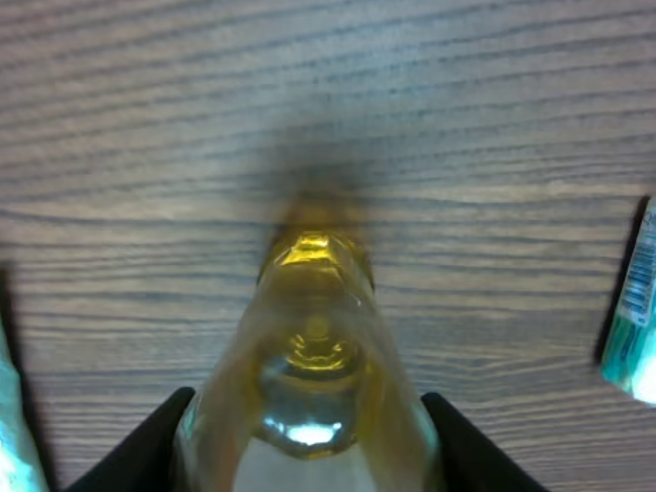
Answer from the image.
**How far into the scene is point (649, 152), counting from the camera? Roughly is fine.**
177 millimeters.

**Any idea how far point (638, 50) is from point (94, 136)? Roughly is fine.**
210 millimeters.

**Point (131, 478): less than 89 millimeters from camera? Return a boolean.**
True

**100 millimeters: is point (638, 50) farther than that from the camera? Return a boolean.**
True

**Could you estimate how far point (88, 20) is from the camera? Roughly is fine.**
171 millimeters.

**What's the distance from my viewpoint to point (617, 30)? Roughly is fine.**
170 millimeters.

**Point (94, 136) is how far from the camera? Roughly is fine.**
178 millimeters.

